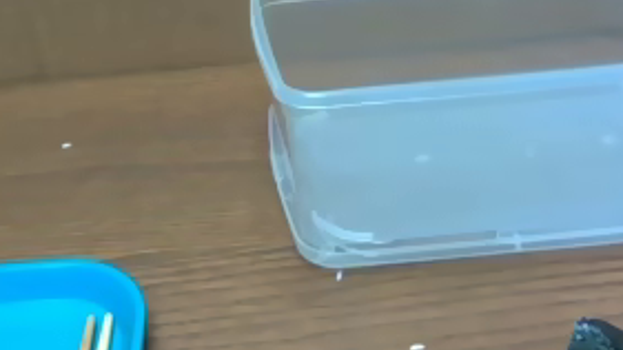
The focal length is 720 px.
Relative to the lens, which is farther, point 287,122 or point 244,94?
point 244,94

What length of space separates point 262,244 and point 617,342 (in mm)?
328

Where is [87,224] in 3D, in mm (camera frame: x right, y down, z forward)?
(-137, 31, 432)

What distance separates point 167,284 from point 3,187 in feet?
0.538

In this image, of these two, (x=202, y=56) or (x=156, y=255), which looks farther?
(x=202, y=56)

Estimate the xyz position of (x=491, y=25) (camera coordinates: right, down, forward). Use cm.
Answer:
(12.4, -10.5, 51.3)

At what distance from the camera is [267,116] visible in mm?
543

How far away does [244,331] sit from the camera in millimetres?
357

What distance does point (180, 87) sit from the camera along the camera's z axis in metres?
0.590

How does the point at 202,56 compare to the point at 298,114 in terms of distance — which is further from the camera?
the point at 202,56

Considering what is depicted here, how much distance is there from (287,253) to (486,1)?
230 mm

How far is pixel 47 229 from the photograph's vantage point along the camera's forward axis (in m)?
0.429

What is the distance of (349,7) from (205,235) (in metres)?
0.182

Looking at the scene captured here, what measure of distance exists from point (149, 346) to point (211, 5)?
0.329 m

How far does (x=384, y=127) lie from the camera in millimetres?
346

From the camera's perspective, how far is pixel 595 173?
1.274 feet

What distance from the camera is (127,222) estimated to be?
434 millimetres

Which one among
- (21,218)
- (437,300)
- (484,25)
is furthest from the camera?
(484,25)

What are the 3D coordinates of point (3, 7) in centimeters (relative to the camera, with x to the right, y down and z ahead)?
(-25.9, -14.0, 56.7)

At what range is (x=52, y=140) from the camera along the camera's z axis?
1.717 ft

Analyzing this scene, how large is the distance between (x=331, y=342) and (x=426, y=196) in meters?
0.089

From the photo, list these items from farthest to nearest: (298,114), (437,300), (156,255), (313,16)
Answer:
(313,16), (156,255), (437,300), (298,114)

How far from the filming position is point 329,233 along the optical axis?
391mm
